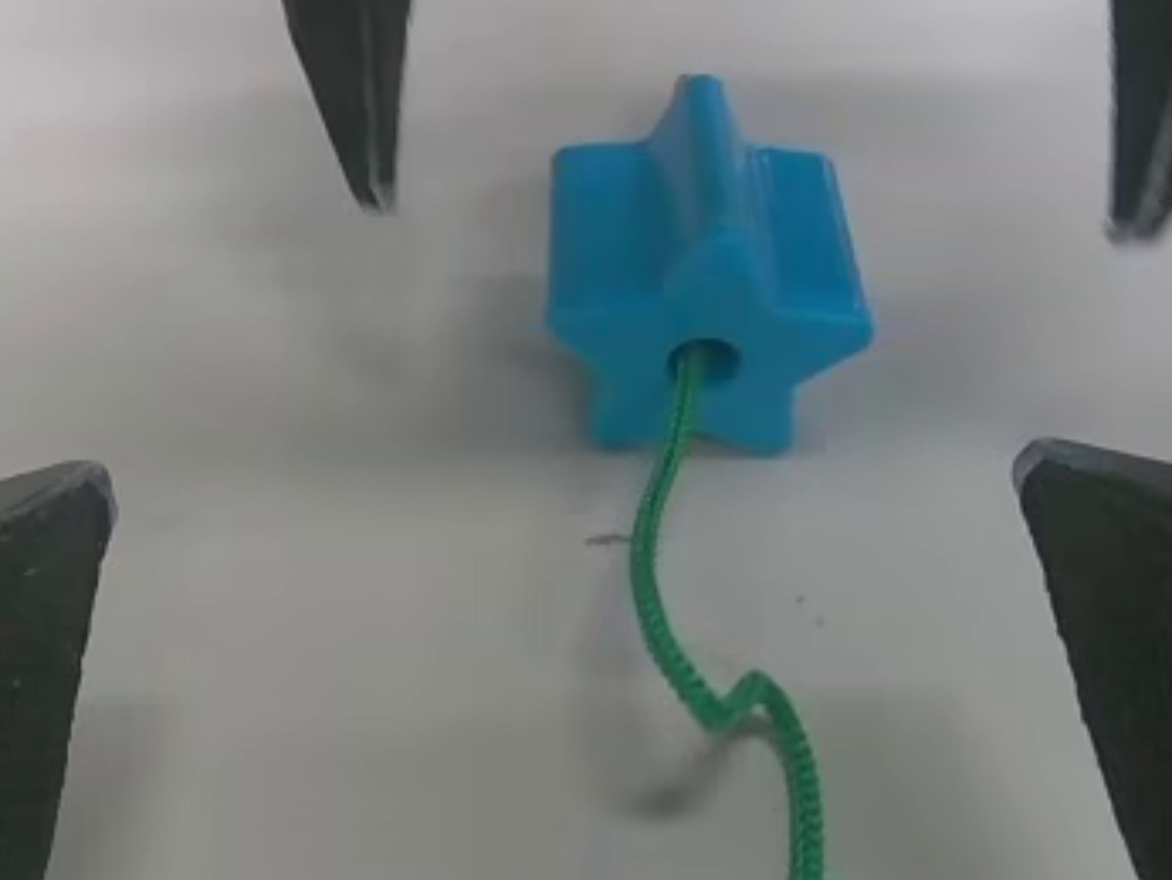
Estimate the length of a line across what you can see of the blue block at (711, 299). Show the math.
True size ≈ 3.9 cm
Endpoints: (711, 79), (711, 434)
Size in pixels = 434 - 79 = 355 px
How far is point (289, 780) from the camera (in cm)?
12.2
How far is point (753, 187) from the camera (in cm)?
14.1
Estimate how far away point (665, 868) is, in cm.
11.7
